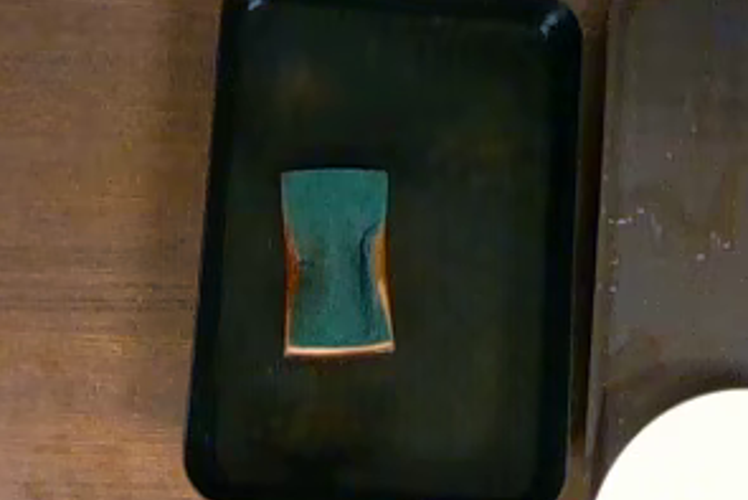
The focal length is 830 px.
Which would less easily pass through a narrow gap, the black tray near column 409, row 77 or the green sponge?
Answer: the black tray
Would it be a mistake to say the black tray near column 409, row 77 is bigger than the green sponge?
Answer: no
